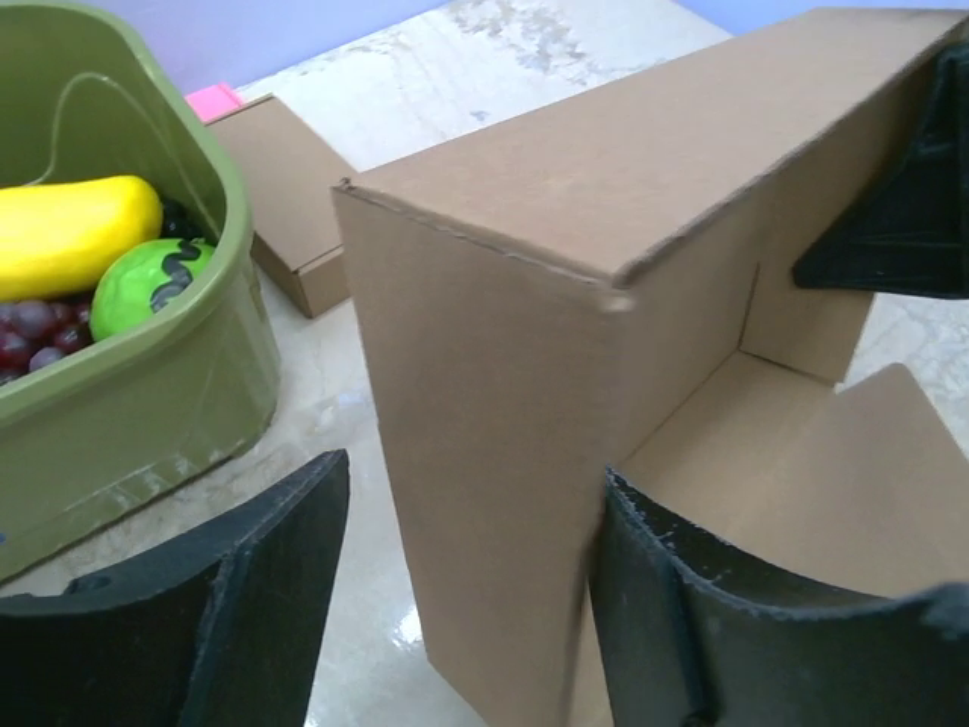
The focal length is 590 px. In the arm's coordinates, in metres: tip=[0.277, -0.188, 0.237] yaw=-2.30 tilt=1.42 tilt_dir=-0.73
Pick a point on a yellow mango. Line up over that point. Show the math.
Yellow mango: pixel (65, 234)
Going straight down, the gripper lands at: (461, 466)
Offset right in the picture ≈ -0.221 m
Offset up in the picture ≈ 0.175 m
Picture right, in the arm's axes = (cos(yaw), sin(yaw)) = (cos(-2.30), sin(-2.30)) = (-0.666, -0.746)
Picture up, in the arm's axes = (-sin(yaw), cos(yaw)) = (0.746, -0.666)
Move = offset right · picture right + offset up · picture up = -0.221 · (-0.666, -0.746) + 0.175 · (0.746, -0.666) = (0.278, 0.048) m
Goal = tip + move = (0.277, -0.188) + (0.278, 0.048) = (0.555, -0.140) m
Distance to move = √(0.278² + 0.048²) = 0.282 m
Already lined up (within 0.02 m)? 0.282 ≥ 0.02, so no
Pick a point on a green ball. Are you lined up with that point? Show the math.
Green ball: pixel (156, 268)
Going straight down, the gripper lands at: (461, 466)
Offset right in the picture ≈ -0.153 m
Offset up in the picture ≈ 0.137 m
Picture right, in the arm's axes = (cos(yaw), sin(yaw)) = (cos(-2.30), sin(-2.30)) = (-0.666, -0.746)
Picture up, in the arm's axes = (-sin(yaw), cos(yaw)) = (0.746, -0.666)
Move = offset right · picture right + offset up · picture up = -0.153 · (-0.666, -0.746) + 0.137 · (0.746, -0.666) = (0.204, 0.023) m
Goal = tip + move = (0.277, -0.188) + (0.204, 0.023) = (0.481, -0.165) m
Distance to move = √(0.204² + 0.023²) = 0.205 m
Lined up (within 0.02 m)? 0.205 ≥ 0.02, so no
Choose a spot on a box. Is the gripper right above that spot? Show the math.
Box: pixel (288, 165)
Going straight down, the gripper lands at: (461, 466)
Offset right in the picture ≈ -0.141 m
Offset up in the picture ≈ 0.311 m
Picture right, in the arm's axes = (cos(yaw), sin(yaw)) = (cos(-2.30), sin(-2.30)) = (-0.666, -0.746)
Picture up, in the arm's axes = (-sin(yaw), cos(yaw)) = (0.746, -0.666)
Move = offset right · picture right + offset up · picture up = -0.141 · (-0.666, -0.746) + 0.311 · (0.746, -0.666) = (0.326, -0.102) m
Goal = tip + move = (0.277, -0.188) + (0.326, -0.102) = (0.603, -0.290) m
Distance to move = √(0.326² + (-0.102)²) = 0.342 m
Lined up (within 0.02 m)? 0.342 ≥ 0.02, so no
